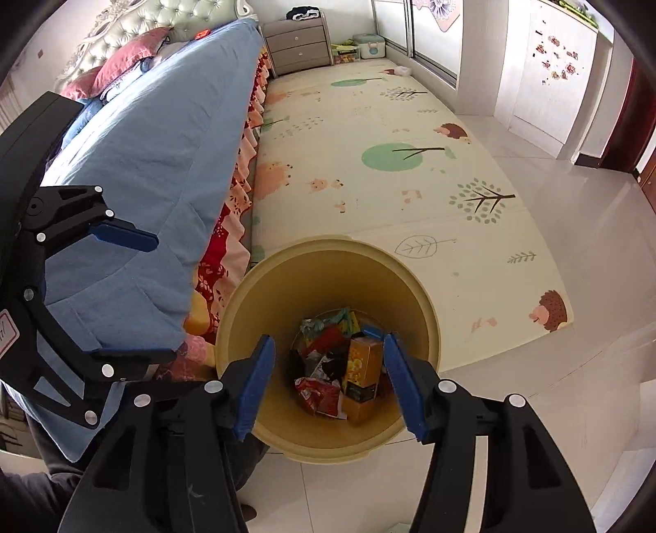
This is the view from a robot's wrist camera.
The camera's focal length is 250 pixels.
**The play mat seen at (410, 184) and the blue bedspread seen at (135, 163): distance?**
They're about 70.3 centimeters apart.

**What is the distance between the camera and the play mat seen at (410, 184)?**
Estimated at 70.5 centimeters.

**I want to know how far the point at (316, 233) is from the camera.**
About 68.5 centimeters.

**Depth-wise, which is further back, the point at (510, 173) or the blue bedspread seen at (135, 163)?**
It would be the point at (510, 173).

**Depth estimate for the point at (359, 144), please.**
About 82.0 centimeters from the camera.

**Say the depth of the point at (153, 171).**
It's about 28.5 centimeters away.

